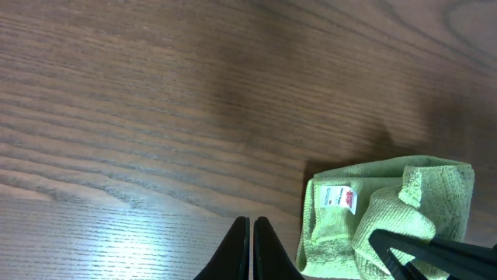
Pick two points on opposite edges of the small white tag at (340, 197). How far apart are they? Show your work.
Real span ≈ 3.3 cm
Endpoints: (320, 193), (356, 201)
Span in the image = √((356 − 320)² + (201 − 193)²) = 37 px
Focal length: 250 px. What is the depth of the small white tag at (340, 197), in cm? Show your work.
Distance = focal length × real span / span in the image = 250 × 3.3 / 37 = 22.3 cm
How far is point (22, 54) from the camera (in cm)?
19.8
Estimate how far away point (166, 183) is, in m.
0.222
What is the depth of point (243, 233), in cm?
7.8
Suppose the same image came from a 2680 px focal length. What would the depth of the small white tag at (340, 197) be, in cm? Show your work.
Distance = focal length × real span / span in the image = 2680 × 3.3 / 37 = 239.0 cm
